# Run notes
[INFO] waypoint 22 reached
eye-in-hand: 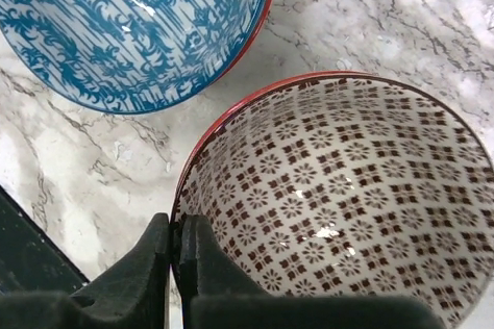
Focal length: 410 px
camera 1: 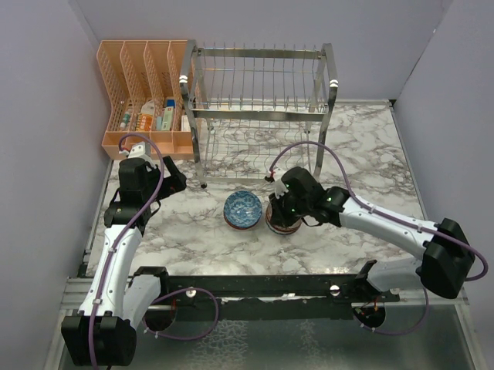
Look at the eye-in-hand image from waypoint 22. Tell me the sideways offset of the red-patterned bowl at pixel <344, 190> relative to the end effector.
right 0.073 metres
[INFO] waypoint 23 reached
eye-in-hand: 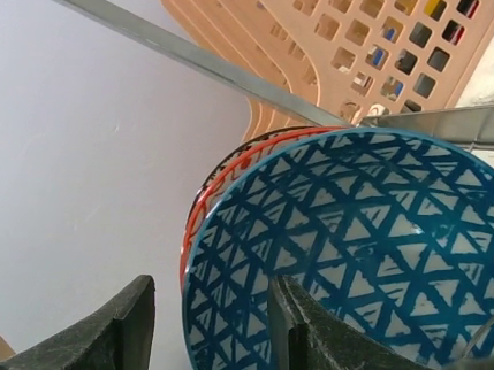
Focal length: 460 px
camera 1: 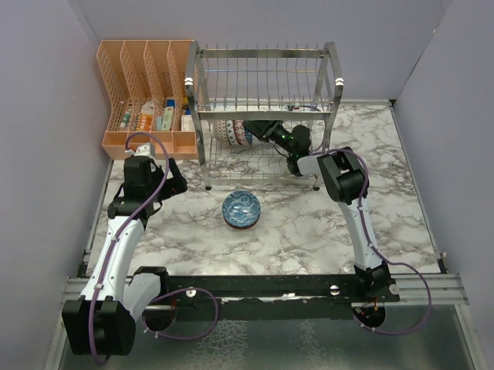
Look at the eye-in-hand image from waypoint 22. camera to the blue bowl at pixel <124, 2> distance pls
approximately 0.193 metres
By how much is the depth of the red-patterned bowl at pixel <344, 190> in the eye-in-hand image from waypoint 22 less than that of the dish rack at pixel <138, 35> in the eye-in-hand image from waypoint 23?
0.059 metres
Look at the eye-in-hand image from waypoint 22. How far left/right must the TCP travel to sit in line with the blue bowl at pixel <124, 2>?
left 0.027 metres
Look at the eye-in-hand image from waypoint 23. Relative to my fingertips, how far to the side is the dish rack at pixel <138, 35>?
left 0.041 metres
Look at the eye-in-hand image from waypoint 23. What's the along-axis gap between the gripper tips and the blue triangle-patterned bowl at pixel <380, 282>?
approximately 0.018 metres
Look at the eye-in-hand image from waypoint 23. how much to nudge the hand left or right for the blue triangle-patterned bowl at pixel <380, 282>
right 0.067 metres
